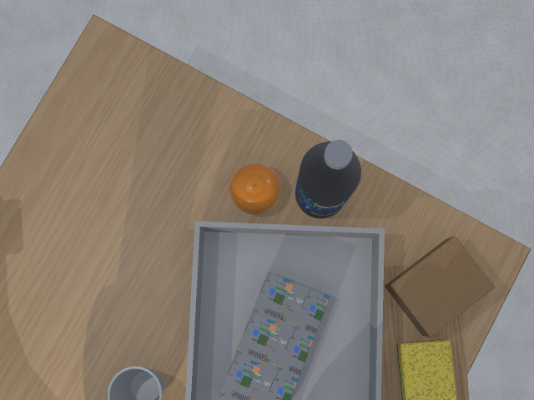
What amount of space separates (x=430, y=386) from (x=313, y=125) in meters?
0.91

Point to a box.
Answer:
[274,342]

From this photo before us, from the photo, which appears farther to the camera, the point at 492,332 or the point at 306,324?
the point at 492,332

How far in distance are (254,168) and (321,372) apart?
305 millimetres

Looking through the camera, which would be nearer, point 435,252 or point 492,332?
point 435,252

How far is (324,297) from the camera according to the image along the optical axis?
1.06 metres

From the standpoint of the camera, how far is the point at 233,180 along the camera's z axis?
107.7 centimetres

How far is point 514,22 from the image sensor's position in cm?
187.8

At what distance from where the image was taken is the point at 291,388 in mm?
1048

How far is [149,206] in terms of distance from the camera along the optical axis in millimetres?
1125

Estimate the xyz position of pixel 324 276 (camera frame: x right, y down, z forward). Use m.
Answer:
(0.084, 0.111, 1.107)

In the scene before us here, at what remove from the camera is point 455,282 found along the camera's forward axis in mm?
1048

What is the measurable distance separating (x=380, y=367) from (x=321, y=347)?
10.6 centimetres

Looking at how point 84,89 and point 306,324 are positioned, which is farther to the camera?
point 84,89

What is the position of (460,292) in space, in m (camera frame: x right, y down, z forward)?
(0.266, 0.128, 1.047)

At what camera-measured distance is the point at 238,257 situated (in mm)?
1111

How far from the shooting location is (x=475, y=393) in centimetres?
175.7

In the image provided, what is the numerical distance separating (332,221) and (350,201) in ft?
0.13
